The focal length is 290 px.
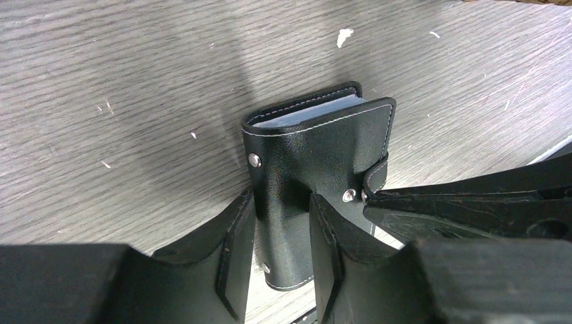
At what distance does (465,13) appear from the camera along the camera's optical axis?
17.0 cm

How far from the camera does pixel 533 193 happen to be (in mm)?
99

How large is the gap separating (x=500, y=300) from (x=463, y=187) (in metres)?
0.10

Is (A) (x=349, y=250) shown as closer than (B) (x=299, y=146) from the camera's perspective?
Yes

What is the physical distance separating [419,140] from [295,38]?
0.12 m

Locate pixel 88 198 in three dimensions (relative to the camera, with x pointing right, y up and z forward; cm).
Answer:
(-7.8, -1.4, 11.4)

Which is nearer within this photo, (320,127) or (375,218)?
(320,127)

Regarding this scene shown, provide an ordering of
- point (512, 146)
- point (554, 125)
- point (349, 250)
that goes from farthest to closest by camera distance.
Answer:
1. point (554, 125)
2. point (512, 146)
3. point (349, 250)

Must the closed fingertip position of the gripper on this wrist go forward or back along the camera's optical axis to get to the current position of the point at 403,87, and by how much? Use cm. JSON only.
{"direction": "forward", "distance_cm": 2.2}

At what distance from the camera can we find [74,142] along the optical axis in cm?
10.4

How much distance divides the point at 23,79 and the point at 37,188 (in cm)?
3.9

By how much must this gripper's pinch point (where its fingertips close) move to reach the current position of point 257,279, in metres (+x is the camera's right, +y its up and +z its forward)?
(-0.015, -0.055, 0.034)

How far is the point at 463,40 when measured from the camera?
0.18 metres

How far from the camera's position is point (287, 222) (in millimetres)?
147

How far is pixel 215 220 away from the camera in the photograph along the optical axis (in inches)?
4.08

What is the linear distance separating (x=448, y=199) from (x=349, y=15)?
0.305 ft

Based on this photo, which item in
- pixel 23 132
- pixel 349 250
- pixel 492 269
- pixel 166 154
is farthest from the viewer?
pixel 166 154

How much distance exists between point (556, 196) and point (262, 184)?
10.7 cm

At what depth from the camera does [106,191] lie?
0.12 meters

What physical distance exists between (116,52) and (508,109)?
28.5cm

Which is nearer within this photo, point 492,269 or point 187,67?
point 492,269

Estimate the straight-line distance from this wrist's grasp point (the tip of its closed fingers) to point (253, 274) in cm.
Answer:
6.1

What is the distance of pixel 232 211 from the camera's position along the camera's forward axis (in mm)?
113

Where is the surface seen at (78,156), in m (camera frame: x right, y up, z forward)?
(-0.076, 0.002, 0.106)

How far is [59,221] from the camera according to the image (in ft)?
0.37

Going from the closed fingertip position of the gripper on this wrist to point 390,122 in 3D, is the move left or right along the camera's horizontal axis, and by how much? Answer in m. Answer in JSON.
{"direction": "right", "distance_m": 0.057}

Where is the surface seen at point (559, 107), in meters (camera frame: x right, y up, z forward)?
(0.276, 0.056, 0.291)
